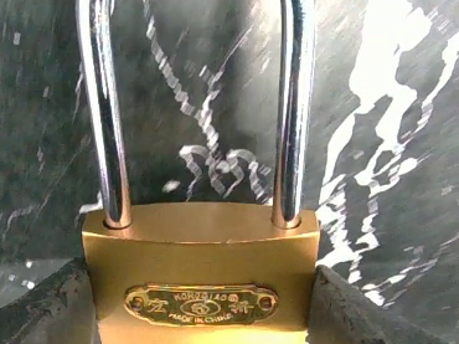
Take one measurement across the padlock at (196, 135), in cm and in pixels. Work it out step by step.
True span ≈ 4.5 cm
Endpoints: (94, 138), (305, 133)
Span in the image = √((305 - 94)² + (138 - 133)²) = 211 px
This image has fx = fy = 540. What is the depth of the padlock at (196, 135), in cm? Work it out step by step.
Depth = focal length · true span / span in the image = 540 · 4.5 / 211 = 11.5 cm
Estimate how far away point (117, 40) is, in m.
0.12
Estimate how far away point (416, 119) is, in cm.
15.2
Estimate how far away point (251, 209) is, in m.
0.14
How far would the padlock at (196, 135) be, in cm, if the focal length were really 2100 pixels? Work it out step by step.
Depth = focal length · true span / span in the image = 2100 · 4.5 / 211 = 44.8 cm
